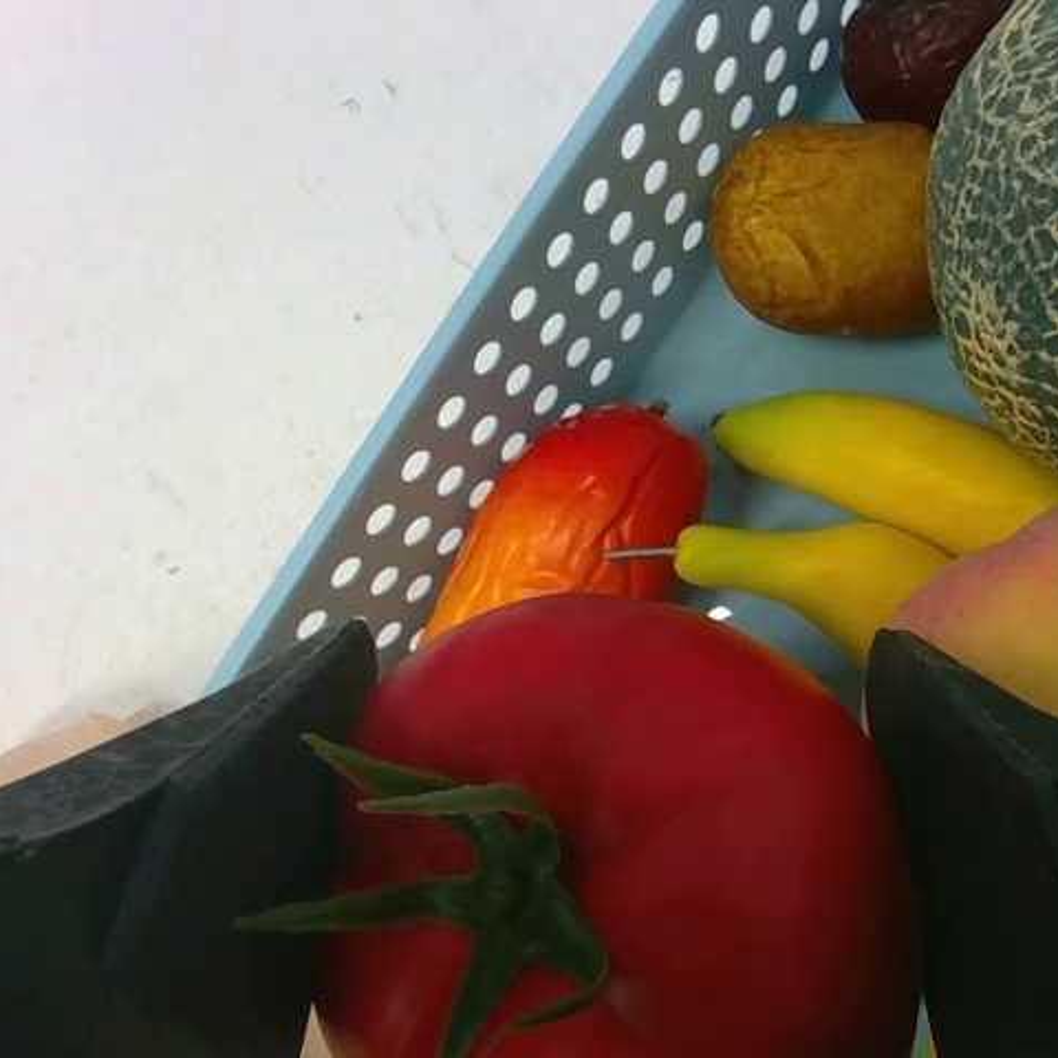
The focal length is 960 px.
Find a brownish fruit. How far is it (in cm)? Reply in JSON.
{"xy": [818, 208], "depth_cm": 22.8}
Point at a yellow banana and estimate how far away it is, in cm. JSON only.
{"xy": [915, 468], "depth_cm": 21.7}
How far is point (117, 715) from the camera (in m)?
0.323
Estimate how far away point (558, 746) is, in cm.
9.9
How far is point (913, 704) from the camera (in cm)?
10.6
